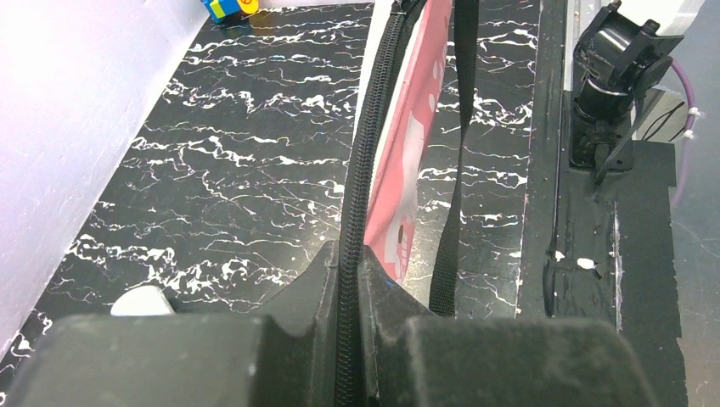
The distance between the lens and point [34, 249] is 57.8cm.
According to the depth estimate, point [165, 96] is 74.7cm from the camera.
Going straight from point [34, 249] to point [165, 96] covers 36.1cm.
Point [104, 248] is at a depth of 60.4cm.
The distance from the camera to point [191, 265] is 54.7cm.
